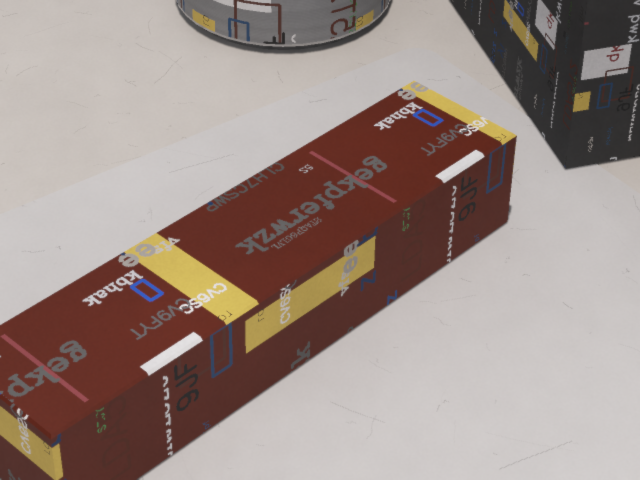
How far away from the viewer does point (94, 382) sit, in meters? About 0.431 m.
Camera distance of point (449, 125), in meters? 0.522 m, roughly.
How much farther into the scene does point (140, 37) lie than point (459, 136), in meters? 0.109 m.
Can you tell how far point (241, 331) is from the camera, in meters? 0.457 m from the camera.
